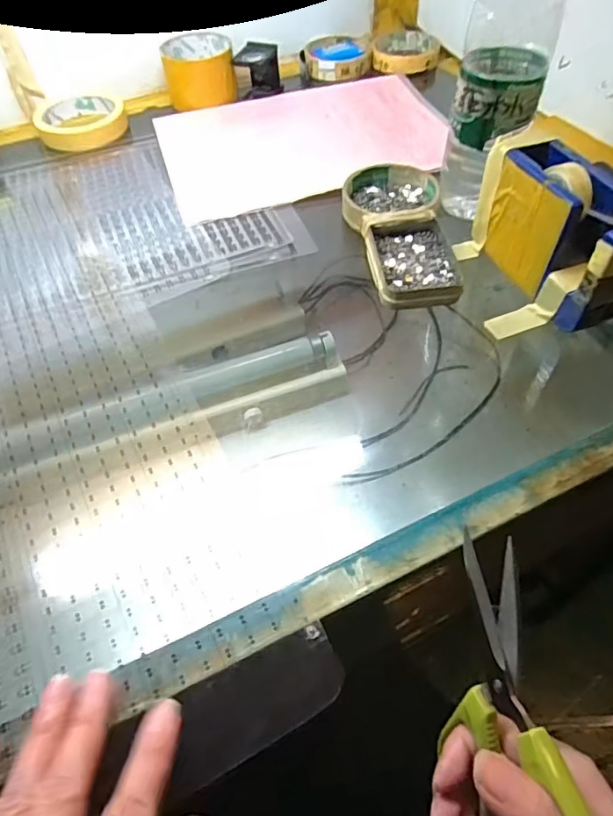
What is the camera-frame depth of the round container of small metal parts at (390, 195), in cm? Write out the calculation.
Edges: (341, 210), (438, 182)
Physical span across the line of sight ≈ 8.8 cm
Span in pixels = √((438 - 341)² + (210 - 182)²) = 101 px
Focal length ≈ 520 px
Depth = focal length × physical span / span in pixels = 520 × 8.8 / 101 = 45.3 cm
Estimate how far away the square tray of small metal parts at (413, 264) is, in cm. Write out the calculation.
Edges: (367, 262), (457, 263)
Physical span across the line of sight ≈ 7.0 cm
Span in pixels = √((457 - 367)² + (263 - 262)²) = 90 px
Depth = focal length × physical span / span in pixels = 520 × 7.0 / 90 = 40.4 cm
